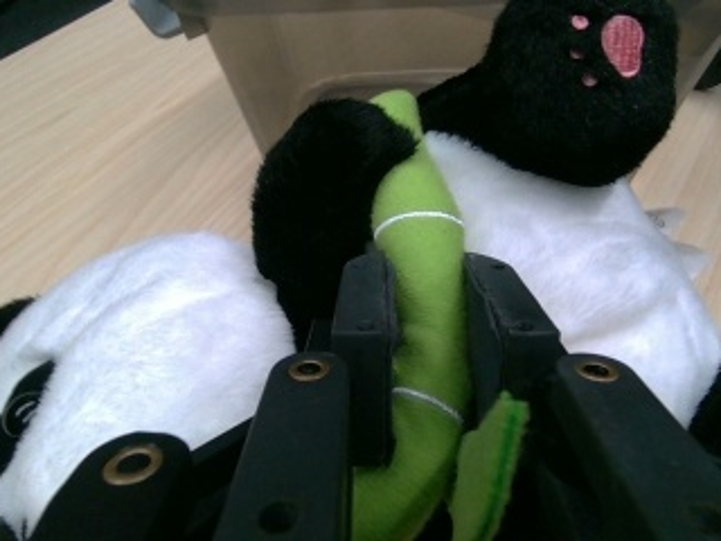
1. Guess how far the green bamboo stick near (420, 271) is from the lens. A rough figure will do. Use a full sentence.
The z-distance from the camera to the green bamboo stick near (420, 271) is 103 mm.
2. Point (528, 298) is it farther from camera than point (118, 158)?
no
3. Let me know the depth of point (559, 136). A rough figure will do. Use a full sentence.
Relative to the camera, point (559, 136) sits at a depth of 132 mm.
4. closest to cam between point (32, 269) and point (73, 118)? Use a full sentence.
Measured from the camera, the closer of point (32, 269) and point (73, 118) is point (32, 269).
